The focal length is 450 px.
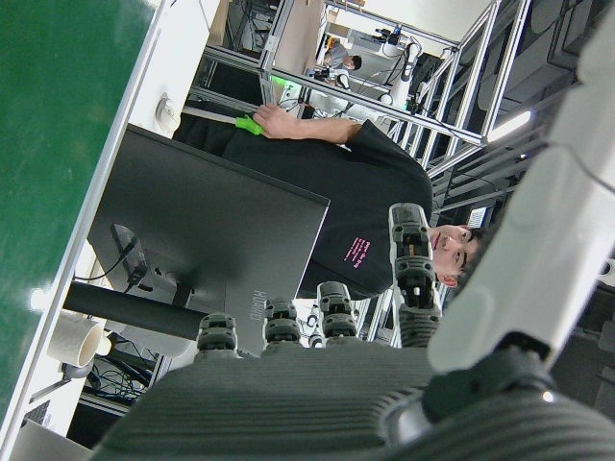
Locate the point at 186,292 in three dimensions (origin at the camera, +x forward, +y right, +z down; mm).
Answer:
(612, -167, 81)

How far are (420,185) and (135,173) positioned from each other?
0.985 metres

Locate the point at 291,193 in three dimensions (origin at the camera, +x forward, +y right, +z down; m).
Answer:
(0.498, -0.019, -0.045)

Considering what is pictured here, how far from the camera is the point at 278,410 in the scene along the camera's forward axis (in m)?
0.073

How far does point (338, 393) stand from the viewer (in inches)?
3.08

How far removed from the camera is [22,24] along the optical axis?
14.7 centimetres

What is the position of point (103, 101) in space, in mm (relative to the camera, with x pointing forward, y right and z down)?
(216, -100, -64)

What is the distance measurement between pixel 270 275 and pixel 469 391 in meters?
0.552

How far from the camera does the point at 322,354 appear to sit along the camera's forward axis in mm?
95

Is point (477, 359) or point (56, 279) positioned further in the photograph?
point (56, 279)

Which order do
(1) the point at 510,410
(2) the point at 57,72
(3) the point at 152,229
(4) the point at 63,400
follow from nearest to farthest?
(1) the point at 510,410
(2) the point at 57,72
(3) the point at 152,229
(4) the point at 63,400

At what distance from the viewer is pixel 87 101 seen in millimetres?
202

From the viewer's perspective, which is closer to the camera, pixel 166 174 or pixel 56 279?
pixel 56 279

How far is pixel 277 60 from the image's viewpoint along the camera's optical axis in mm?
2296

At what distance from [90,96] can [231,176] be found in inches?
11.59

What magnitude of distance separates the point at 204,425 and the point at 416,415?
0.111 ft

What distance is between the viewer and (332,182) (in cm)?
131.2

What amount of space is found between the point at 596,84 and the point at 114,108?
8.80 inches

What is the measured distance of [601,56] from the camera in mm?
64

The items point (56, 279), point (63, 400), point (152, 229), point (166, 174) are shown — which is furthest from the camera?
point (63, 400)

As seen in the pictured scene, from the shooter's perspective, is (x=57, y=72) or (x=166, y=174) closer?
(x=57, y=72)

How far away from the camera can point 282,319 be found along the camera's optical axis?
22.8 cm

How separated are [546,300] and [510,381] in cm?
1.2
